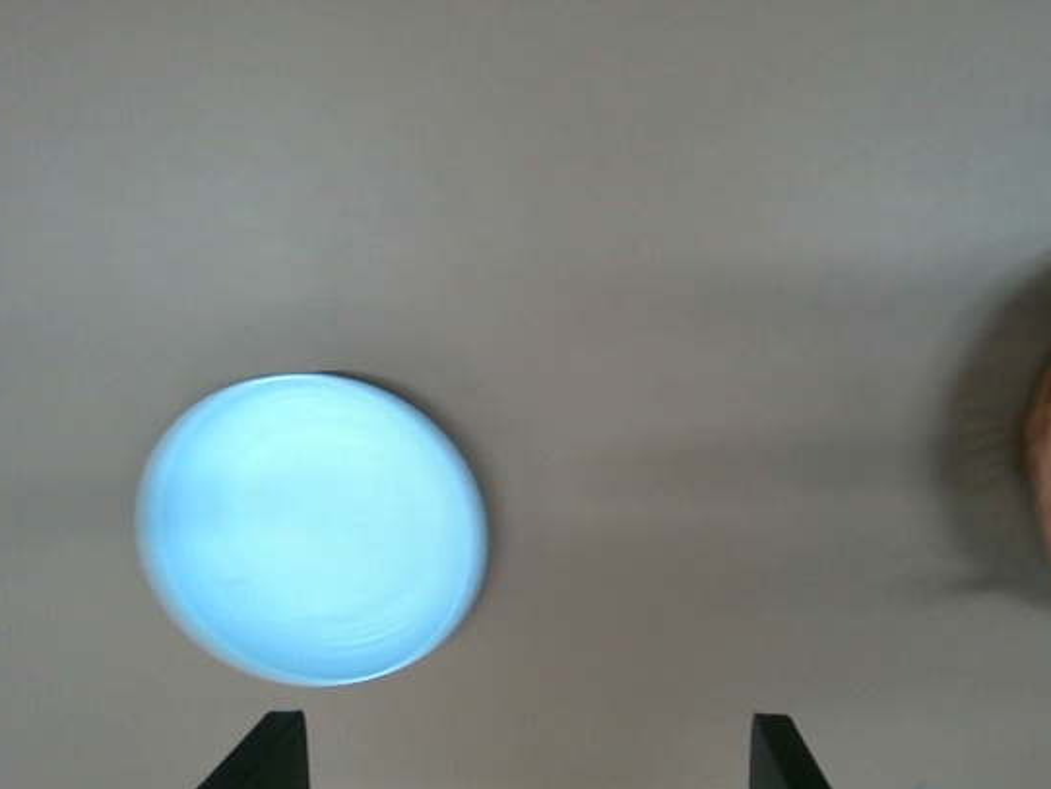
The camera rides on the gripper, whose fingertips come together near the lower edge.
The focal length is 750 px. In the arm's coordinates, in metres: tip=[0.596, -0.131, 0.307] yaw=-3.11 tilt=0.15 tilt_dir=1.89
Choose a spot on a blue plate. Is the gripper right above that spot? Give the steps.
Blue plate: at (313, 530)
Where the gripper would land: (536, 457)
Error right in the image ≈ -0.140 m
Error up in the image ≈ -0.042 m
Image right, in the arm's axes = (cos(yaw), sin(yaw)) = (cos(-3.11), sin(-3.11)) = (-1.000, -0.032)
Image up, in the arm's axes = (-sin(yaw), cos(yaw)) = (0.032, -1.000)
Move = error right × image right + error up × image up = -0.140 × (-1.000, -0.032) + (-0.042) × (0.032, -1.000) = (0.139, 0.046) m
New position = tip + move = (0.596, -0.131) + (0.139, 0.046) = (0.735, -0.085) m
Distance to move = √(0.139² + 0.046²) = 0.146 m
Lined up (within 0.02 m)? 0.146 ≥ 0.02, so no
